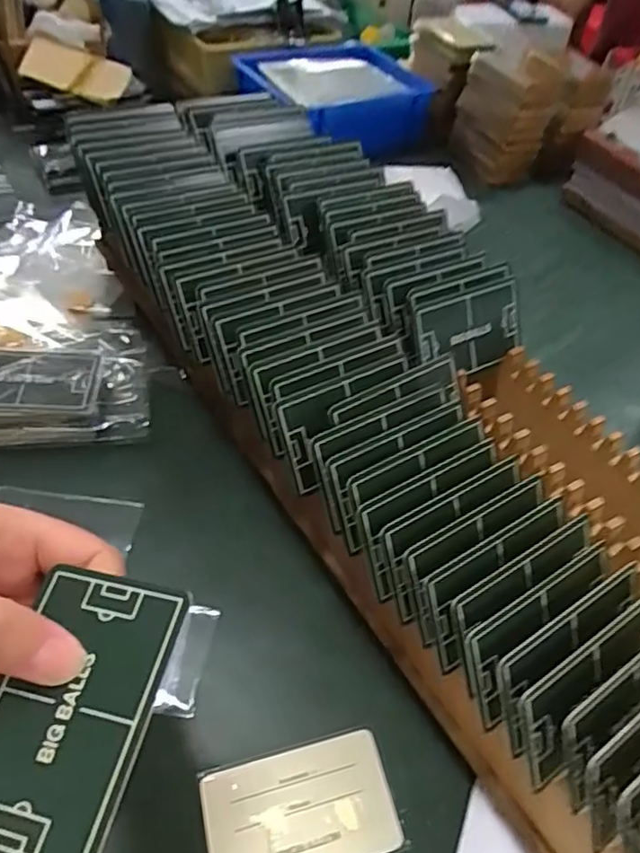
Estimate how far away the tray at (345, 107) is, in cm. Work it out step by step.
Edges: (234, 56), (421, 138)
True size ≈ 24.7 cm
Size in pixels = sqrt((421 - 234)^2 + (138 - 56)^2) = 204 px
Focal length ≈ 610 px
Depth = focal length * true size / size in pixels = 610 * 24.7 / 204 = 73.9 cm
